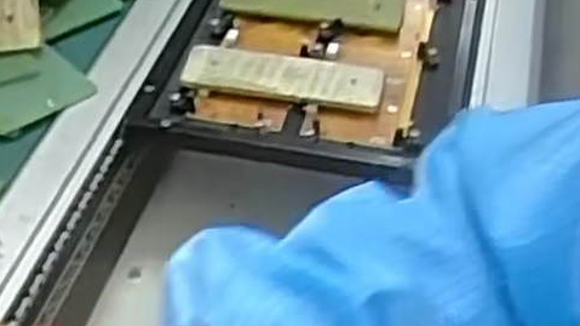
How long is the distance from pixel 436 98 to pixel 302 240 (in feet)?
1.045

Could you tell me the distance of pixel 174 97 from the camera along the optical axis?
667 millimetres

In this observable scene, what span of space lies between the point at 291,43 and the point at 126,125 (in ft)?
0.507

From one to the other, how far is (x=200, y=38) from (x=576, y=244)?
0.429 metres

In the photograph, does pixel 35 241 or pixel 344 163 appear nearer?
pixel 35 241

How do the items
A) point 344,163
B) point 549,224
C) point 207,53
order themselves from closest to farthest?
point 549,224, point 344,163, point 207,53

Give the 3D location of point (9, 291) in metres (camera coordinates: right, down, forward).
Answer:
(-0.164, 0.075, 0.539)

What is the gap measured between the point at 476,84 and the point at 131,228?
0.278 m

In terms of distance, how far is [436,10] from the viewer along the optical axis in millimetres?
753

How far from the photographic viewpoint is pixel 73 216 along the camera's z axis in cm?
60.3

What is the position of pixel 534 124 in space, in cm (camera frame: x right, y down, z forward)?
(10.9, -1.7, 41.8)

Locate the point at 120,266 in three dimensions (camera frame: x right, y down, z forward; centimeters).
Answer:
(-13.0, 7.9, 71.0)

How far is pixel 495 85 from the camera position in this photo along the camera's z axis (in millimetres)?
693

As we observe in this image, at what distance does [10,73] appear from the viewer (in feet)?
2.213

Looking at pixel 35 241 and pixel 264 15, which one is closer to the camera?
pixel 35 241

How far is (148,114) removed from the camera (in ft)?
2.147

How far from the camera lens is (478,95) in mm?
678

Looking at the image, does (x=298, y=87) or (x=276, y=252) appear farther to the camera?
(x=298, y=87)

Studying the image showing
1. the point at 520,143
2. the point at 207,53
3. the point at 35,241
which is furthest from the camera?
the point at 207,53

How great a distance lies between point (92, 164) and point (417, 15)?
11.46 inches

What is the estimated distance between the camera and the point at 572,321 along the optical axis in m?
0.357

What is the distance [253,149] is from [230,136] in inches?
0.86

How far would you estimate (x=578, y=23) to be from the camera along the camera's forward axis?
4.091 ft
